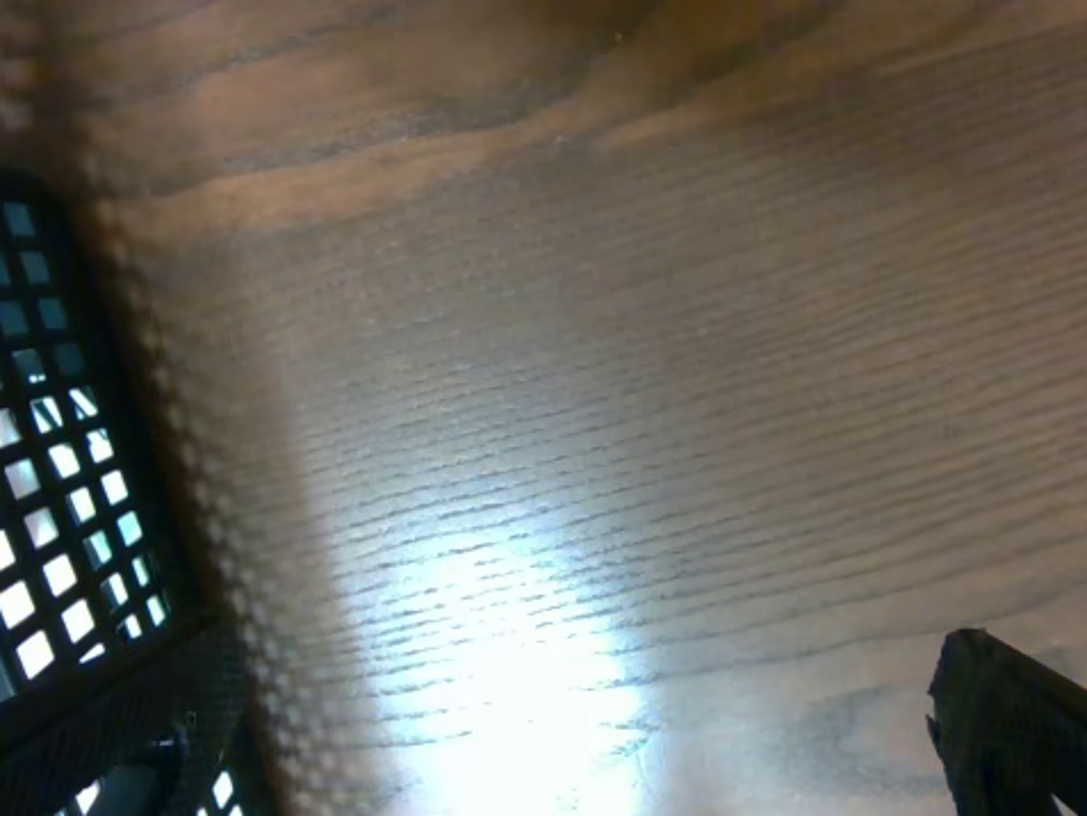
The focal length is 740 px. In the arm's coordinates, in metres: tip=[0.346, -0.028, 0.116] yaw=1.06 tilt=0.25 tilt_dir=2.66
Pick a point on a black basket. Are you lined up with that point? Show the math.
Black basket: pixel (3, 429)
Where the gripper would land: (586, 449)
Gap right in the image ≈ -0.131 m
Gap up in the image ≈ 0.015 m
Image right, in the arm's axes = (cos(yaw), sin(yaw)) = (cos(1.06), sin(1.06)) = (0.489, 0.872)
Image up, in the arm's axes = (-sin(yaw), cos(yaw)) = (-0.872, 0.489)
Move = gap right * image right + gap up * image up = -0.131 * (0.489, 0.872) + 0.015 * (-0.872, 0.489) = (-0.077, -0.107) m
Target = tip + move = (0.346, -0.028) + (-0.077, -0.107) = (0.269, -0.135) m
Distance to move = sqrt((-0.077)^2 + (-0.107)^2) = 0.132 m
Lined up (within 0.02 m)? 0.132 >= 0.02, so no
